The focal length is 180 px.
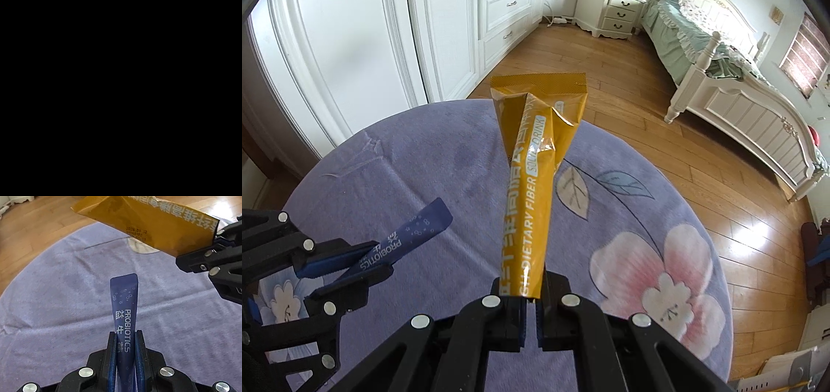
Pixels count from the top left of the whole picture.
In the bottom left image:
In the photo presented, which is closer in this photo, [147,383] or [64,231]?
[147,383]

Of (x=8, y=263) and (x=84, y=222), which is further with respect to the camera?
(x=84, y=222)

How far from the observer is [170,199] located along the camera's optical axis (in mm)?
1484

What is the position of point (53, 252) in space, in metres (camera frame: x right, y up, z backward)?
(-0.102, 0.063, -0.253)

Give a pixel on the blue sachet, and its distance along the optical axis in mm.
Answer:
[125, 316], 130 mm

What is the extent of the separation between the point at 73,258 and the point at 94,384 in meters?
0.20

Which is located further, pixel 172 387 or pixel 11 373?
pixel 11 373

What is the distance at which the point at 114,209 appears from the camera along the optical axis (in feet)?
0.52

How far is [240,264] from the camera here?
0.268 ft

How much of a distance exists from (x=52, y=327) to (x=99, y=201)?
144mm

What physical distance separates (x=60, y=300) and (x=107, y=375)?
148 mm

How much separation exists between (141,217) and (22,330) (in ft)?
0.58

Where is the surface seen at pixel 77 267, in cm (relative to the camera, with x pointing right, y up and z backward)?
(-5.8, 3.6, -23.5)

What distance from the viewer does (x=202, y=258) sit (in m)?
0.13

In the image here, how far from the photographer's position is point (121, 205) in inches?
6.07

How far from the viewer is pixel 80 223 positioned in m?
1.35

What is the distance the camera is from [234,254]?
0.302 feet

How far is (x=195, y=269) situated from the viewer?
14.4cm
